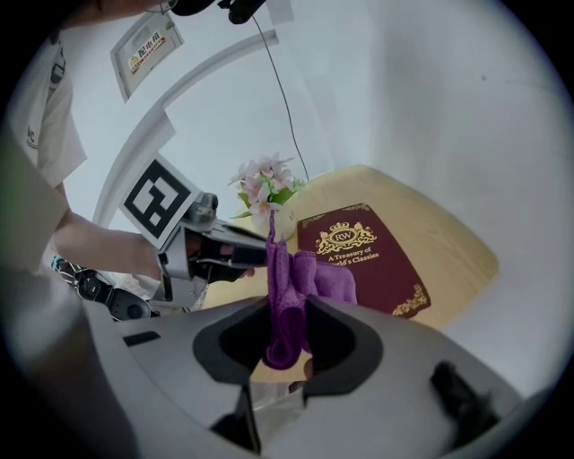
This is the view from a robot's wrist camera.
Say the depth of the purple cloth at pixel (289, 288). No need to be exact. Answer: around 0.10 m
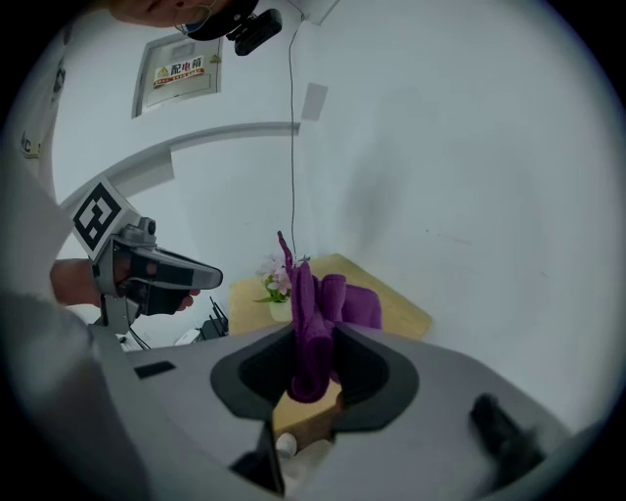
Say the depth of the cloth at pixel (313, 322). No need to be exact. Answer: around 0.09 m
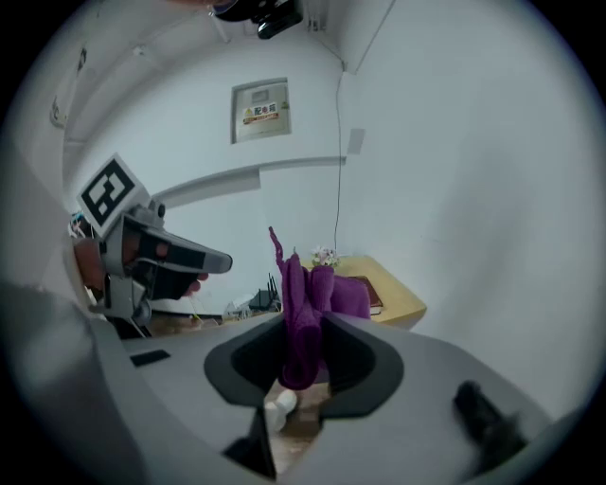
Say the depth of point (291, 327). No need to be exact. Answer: around 0.09 m
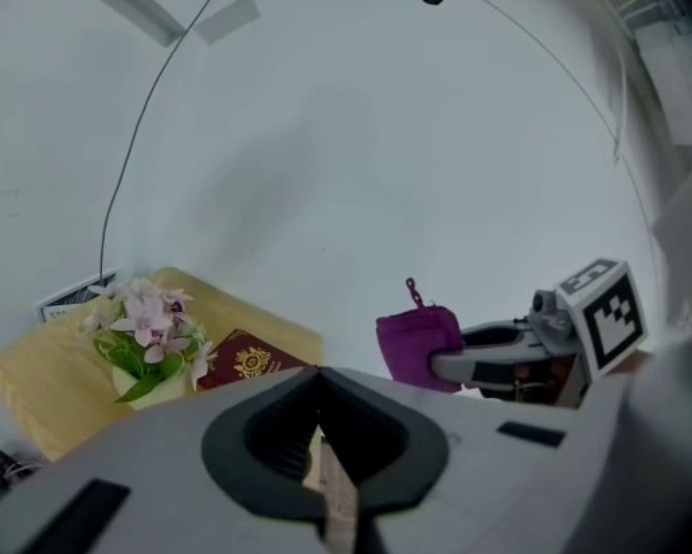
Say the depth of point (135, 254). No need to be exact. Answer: around 0.46 m
